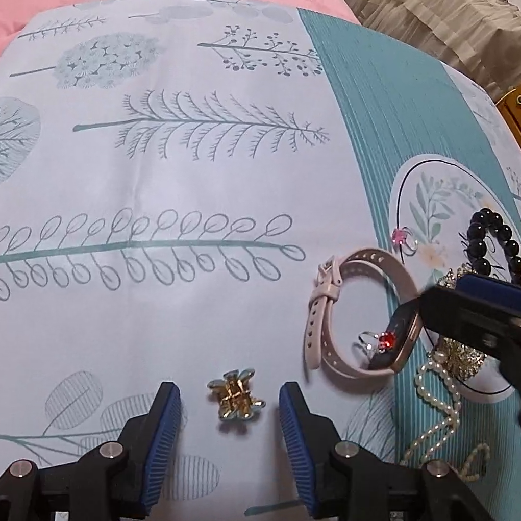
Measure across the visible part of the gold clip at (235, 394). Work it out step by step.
Physical span: about 2.3 cm
Opposite edges: (228, 371), (244, 420)
Apparent span = sqrt((244 - 228)^2 + (420 - 371)^2) = 52 px
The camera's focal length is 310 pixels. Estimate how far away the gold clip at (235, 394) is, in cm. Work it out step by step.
Depth = focal length * physical span / apparent span = 310 * 2.3 / 52 = 13.7 cm
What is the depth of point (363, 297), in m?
0.161
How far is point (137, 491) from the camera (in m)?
0.066
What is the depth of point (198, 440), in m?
0.132
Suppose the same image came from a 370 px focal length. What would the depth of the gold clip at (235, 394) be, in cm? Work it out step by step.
Depth = focal length * physical span / apparent span = 370 * 2.3 / 52 = 16.4 cm
